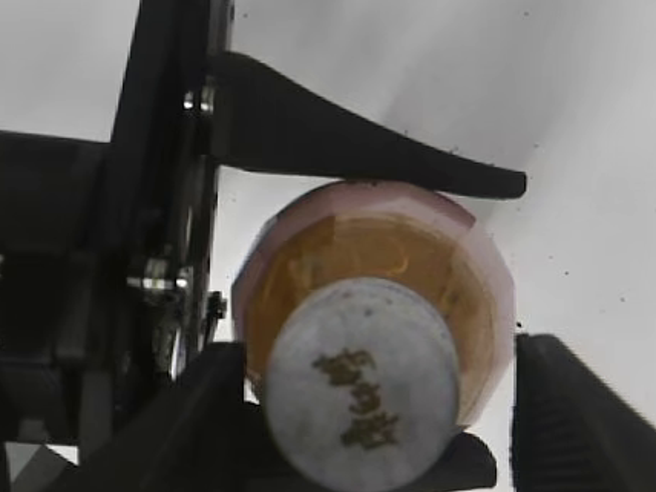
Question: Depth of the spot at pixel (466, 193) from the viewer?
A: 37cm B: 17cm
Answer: B

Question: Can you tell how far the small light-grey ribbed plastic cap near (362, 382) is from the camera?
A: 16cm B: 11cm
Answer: B

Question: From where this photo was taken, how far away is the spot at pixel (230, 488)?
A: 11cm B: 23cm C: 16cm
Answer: A

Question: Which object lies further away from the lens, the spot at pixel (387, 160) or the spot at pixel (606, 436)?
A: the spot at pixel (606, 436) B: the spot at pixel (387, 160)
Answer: B

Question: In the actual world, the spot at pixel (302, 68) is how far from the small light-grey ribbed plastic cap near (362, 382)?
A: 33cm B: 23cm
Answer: B

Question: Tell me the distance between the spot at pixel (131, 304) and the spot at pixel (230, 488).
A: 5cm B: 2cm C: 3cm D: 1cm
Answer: A

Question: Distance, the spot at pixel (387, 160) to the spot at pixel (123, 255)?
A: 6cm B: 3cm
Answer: A

